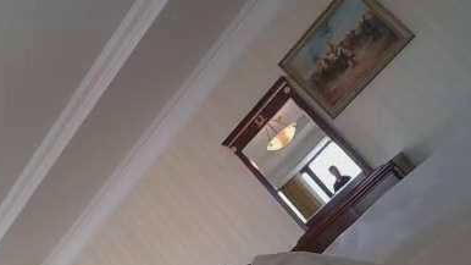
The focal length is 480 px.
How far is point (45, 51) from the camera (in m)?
2.709
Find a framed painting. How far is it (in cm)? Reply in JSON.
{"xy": [353, 40], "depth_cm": 339.7}
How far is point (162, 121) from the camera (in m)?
4.132
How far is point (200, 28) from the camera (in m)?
3.454
